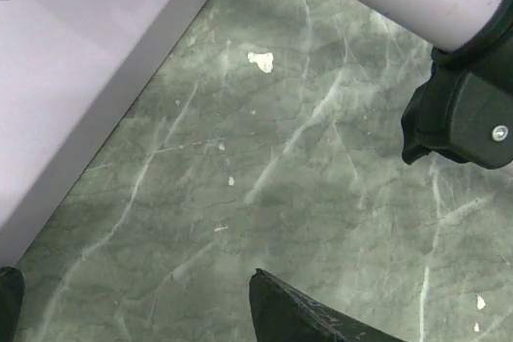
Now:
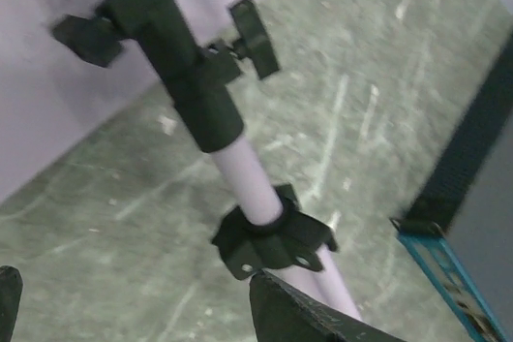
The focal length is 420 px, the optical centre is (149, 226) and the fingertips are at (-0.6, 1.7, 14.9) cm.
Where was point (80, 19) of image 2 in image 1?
out of view
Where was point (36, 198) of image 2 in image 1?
[123, 210]
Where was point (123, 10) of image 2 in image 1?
out of view
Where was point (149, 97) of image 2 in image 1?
[222, 41]
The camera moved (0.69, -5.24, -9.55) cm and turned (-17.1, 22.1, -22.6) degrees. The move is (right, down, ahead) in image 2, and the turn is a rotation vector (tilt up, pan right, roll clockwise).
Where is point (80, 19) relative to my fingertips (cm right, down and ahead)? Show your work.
Match in image 1: out of view, so can't triangulate
Depth ≈ 16.0 cm
Right of the camera = (x - centre x) × depth / focal length = (80 - 149) × 16.0 / 420 = -2.6 cm
Down from the camera = (y - centre y) × depth / focal length = (19 - 226) × 16.0 / 420 = -7.9 cm
Offset = (right, down, depth) - fingertips = (-2.6, -7.9, 16.0) - (-0.6, 1.7, 14.9) = (-2.0, -9.6, 1.1) cm
Would the fingertips close on that exact spot? no
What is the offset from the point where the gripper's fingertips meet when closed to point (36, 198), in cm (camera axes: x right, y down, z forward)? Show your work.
Match in image 1: (123, 210)
Lens distortion: small
Without the rotation = (123, 210) rotated by (17.1, -22.1, 22.6) degrees = (-19, 26)
Shift in y = 26 - 198 = -172 px
Pixels from centre = 26 - 226 = -200 px
Depth = (focal length × move down - pixels from centre × move ahead) / shift = (420 × (-5.24) - (-200) × (-9.55)) / (-172) = (-2200.8 - 1910) / (-172) = -4110.8 / (-172) = 23.9 cm
Right of the camera = (x - centre x) × depth / focal length = (36 - 149) × 23.9 / 420 = -6.4 cm
Down from the camera = (y - centre y) × depth / focal length = (198 - 226) × 23.9 / 420 = -1.6 cm
Offset = (right, down, depth) - fingertips = (-6.4, -1.6, 23.9) - (-0.6, 1.7, 14.9) = (-5.8, -3.3, 9.0) cm
Would the fingertips close on that exact spot? no
